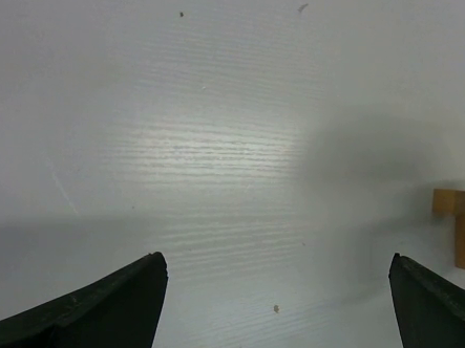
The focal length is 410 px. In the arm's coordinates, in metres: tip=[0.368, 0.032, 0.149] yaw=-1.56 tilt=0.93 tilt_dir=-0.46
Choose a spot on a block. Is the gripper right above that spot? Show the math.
Block: at (452, 202)
Where the gripper would land: (170, 230)
Offset right in the picture ≈ 0.264 m
Offset up in the picture ≈ 0.011 m
Picture right, in the arm's axes = (cos(yaw), sin(yaw)) = (cos(-1.56), sin(-1.56)) = (0.011, -1.000)
Picture up, in the arm's axes = (-sin(yaw), cos(yaw)) = (1.000, 0.011)
Move = offset right · picture right + offset up · picture up = 0.264 · (0.011, -1.000) + 0.011 · (1.000, 0.011) = (0.014, -0.264) m
Target = tip + move = (0.368, 0.032) + (0.014, -0.264) = (0.382, -0.232) m
Distance to move = √(0.014² + (-0.264)²) = 0.264 m
Lined up (within 0.02 m)? 0.264 ≥ 0.02, so no
